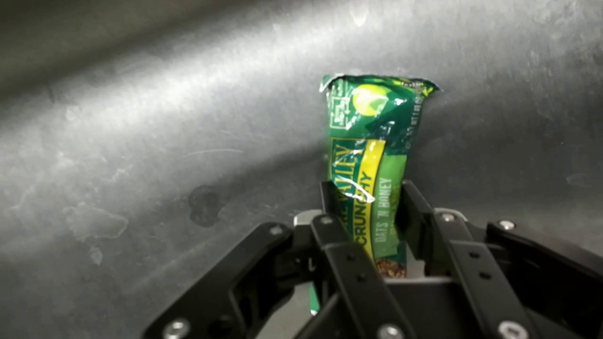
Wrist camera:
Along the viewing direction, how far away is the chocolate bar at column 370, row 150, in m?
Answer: 0.149 metres.
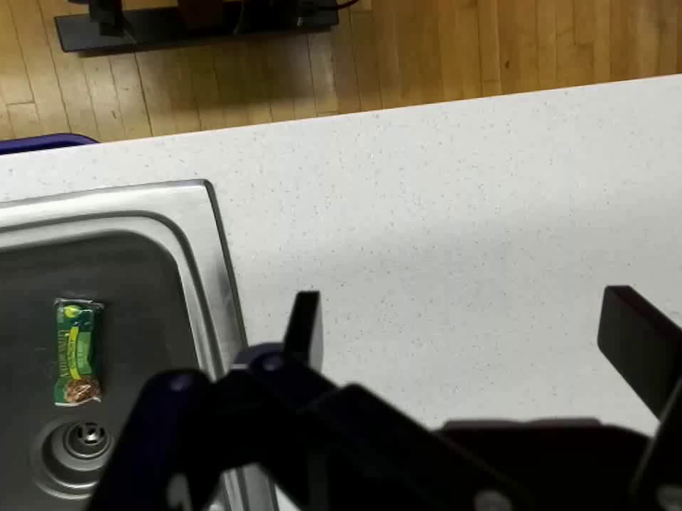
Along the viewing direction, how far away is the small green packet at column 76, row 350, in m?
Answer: 0.601 metres.
